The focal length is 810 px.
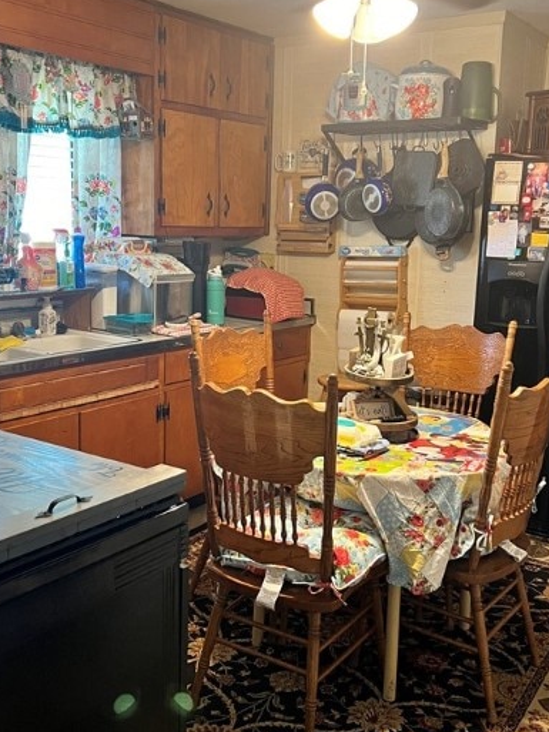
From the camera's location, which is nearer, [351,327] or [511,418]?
[511,418]

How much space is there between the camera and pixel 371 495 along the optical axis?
2.31 metres

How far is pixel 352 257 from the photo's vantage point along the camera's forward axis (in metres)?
4.36

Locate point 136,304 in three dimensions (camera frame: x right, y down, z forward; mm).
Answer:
(-671, -297, 3922)

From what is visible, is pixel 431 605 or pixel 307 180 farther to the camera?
pixel 307 180

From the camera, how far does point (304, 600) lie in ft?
7.42

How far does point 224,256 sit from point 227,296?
0.37m

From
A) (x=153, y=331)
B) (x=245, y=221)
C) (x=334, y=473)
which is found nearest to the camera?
(x=334, y=473)

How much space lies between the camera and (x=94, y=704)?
4.72 ft

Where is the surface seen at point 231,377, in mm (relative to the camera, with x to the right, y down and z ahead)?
(-156, 42, 2958)

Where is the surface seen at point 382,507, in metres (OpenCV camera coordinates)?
(0.31, 0.40, 2.31)

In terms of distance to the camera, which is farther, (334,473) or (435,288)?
(435,288)

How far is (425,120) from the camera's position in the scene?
13.3ft

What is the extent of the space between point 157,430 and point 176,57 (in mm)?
1864

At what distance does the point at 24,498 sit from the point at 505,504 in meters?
1.57

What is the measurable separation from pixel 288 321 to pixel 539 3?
6.46 ft

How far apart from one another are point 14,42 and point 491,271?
235 cm

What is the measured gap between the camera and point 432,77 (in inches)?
161

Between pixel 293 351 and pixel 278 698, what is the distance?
7.60 feet

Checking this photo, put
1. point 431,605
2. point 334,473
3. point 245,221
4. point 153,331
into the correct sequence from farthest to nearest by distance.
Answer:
1. point 245,221
2. point 153,331
3. point 431,605
4. point 334,473

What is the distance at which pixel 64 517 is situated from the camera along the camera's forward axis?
51.9 inches

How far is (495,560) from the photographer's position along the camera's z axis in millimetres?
2543

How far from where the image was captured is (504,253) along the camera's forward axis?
12.6 feet
